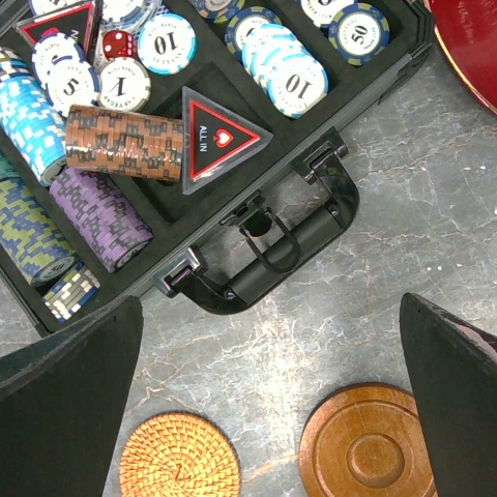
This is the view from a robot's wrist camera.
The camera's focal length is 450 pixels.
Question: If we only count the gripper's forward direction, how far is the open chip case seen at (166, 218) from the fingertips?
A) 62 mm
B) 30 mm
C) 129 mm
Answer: C) 129 mm

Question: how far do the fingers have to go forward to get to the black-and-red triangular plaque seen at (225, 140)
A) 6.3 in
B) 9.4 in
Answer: A) 6.3 in

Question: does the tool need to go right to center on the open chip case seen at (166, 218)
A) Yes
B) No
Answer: B) No

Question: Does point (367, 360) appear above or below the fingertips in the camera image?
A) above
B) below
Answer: B) below

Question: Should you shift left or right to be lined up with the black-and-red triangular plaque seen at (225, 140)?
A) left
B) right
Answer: A) left

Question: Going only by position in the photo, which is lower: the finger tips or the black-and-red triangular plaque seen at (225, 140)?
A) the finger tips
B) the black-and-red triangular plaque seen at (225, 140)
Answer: A) the finger tips

